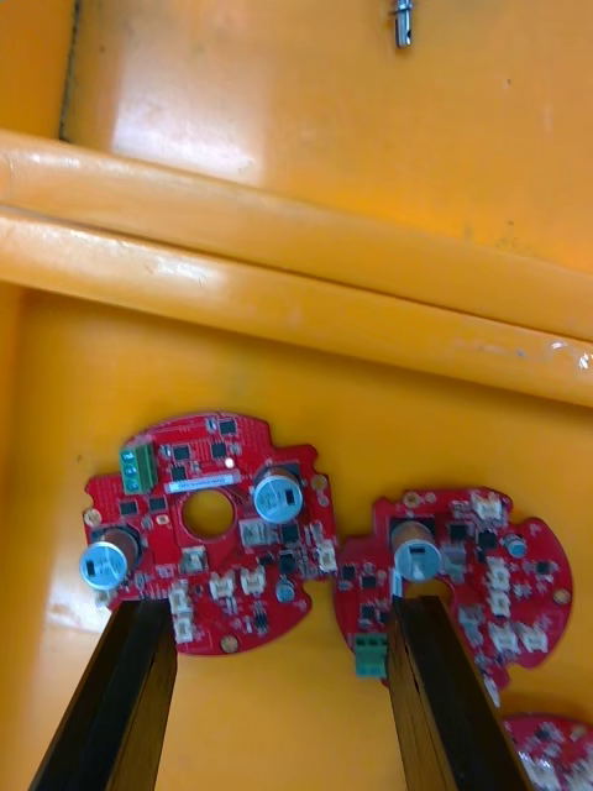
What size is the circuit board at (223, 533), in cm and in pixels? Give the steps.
Actual span ≈ 9.3 cm
Edges: (85, 533), (335, 533)
Span in pixels = 335 − 85 = 250 px
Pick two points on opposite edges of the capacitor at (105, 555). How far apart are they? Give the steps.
Actual span ≈ 1.6 cm
Edges: (92, 542), (126, 576)
Span in pixels = √((126 − 92)² + (576 − 542)²) = 48 px
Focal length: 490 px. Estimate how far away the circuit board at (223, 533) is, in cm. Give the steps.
Depth = focal length × actual span / span in pixels = 490 × 9.3 / 250 = 18.2 cm
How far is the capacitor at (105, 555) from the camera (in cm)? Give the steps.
Depth = focal length × actual span / span in pixels = 490 × 1.6 / 48 = 16.3 cm
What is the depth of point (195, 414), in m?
0.18
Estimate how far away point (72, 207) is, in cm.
10.4
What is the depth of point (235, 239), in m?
0.11
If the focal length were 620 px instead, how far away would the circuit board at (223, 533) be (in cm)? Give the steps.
Depth = focal length × actual span / span in pixels = 620 × 9.3 / 250 = 23.1 cm
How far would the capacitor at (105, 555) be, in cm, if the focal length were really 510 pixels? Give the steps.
Depth = focal length × actual span / span in pixels = 510 × 1.6 / 48 = 17.0 cm
